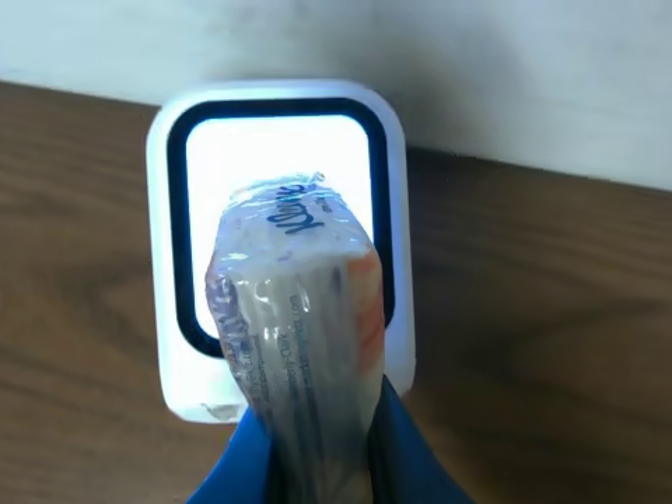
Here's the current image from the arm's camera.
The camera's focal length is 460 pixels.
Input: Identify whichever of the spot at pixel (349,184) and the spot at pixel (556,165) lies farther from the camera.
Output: spot at pixel (556,165)
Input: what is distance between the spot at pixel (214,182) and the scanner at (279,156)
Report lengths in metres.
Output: 0.023
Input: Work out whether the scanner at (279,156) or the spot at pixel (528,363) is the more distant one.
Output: spot at pixel (528,363)
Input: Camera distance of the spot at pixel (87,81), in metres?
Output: 0.231
